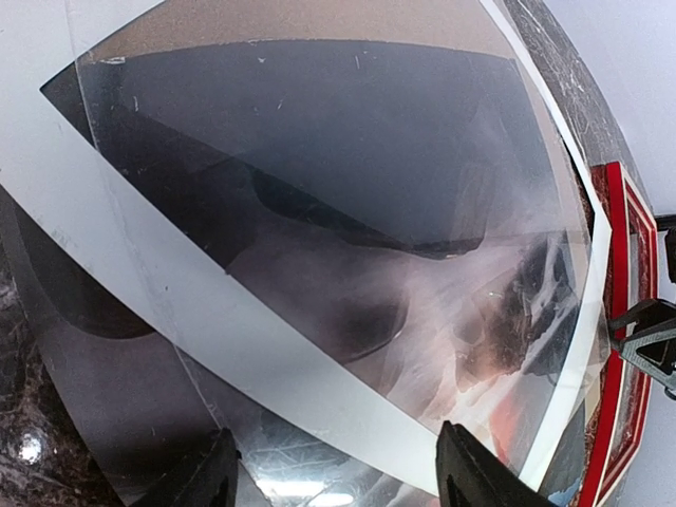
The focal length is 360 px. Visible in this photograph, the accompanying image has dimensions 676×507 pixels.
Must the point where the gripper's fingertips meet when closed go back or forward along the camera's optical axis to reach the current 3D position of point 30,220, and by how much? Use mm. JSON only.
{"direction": "back", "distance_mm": 19}

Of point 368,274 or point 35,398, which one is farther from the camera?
point 368,274

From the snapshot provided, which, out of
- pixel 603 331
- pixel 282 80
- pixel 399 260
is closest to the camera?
pixel 282 80

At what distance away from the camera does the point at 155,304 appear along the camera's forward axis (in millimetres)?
90

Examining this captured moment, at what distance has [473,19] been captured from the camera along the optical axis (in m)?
0.195

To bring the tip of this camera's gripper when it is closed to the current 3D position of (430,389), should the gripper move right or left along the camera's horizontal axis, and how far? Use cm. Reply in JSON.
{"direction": "right", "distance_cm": 4.1}

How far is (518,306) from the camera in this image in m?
0.185

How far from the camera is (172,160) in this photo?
9.5 cm

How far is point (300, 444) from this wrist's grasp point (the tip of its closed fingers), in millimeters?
22

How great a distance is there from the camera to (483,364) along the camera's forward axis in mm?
164

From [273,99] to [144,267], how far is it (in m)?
0.068

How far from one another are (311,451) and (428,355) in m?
0.062

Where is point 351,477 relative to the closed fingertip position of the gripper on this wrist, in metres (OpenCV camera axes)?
(0.006, 0.029, 0.026)

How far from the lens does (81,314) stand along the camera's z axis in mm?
80

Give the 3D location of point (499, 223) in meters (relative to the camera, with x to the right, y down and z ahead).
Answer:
(0.091, -0.017, 0.179)

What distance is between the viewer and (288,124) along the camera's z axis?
0.116 meters

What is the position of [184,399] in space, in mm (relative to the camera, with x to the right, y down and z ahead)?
(-41, 41, 93)

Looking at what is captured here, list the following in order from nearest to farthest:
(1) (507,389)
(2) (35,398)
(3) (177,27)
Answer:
(2) (35,398), (3) (177,27), (1) (507,389)

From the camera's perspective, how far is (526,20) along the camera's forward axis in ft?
0.842

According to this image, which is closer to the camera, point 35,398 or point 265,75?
point 35,398

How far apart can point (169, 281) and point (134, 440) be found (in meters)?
0.048

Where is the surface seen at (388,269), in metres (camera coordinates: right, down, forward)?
(0.022, 0.005, 0.133)

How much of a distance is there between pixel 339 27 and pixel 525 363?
20.4 centimetres

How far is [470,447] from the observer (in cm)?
7.4

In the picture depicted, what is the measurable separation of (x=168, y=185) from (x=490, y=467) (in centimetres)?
10.8

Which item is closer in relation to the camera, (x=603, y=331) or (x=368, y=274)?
(x=368, y=274)

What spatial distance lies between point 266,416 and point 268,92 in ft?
0.347
